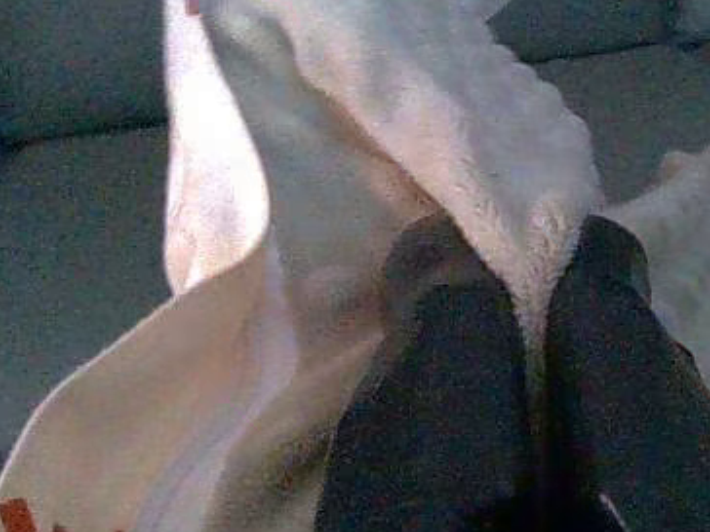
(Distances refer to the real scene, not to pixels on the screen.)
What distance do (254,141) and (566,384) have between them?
0.067 metres

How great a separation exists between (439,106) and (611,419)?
0.053 m

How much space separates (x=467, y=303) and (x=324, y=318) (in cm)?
3.4

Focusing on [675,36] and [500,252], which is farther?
[675,36]

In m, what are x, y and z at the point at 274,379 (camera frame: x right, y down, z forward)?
(-0.009, 0.013, 0.095)

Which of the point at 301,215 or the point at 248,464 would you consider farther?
the point at 301,215

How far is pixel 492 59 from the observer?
12.2cm

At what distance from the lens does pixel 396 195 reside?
107 millimetres

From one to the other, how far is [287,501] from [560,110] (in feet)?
0.234

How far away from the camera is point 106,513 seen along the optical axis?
8.7 cm

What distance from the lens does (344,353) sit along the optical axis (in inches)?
3.86

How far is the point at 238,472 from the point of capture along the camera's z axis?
81 mm

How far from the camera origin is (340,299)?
4.08 inches

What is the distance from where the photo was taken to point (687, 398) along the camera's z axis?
6.3cm

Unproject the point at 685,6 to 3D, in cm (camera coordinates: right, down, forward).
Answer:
(27.3, -21.4, 61.4)

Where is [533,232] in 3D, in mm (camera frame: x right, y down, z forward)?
(19, -3, 82)

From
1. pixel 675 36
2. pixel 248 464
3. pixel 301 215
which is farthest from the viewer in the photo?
pixel 675 36

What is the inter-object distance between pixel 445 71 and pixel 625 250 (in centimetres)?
4.2

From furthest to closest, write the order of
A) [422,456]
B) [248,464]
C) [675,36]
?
[675,36]
[248,464]
[422,456]

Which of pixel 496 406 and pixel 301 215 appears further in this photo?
pixel 301 215

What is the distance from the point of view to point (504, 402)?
0.207 ft

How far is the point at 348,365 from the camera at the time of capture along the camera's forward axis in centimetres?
9.6

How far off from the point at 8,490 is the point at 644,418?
6.1 cm
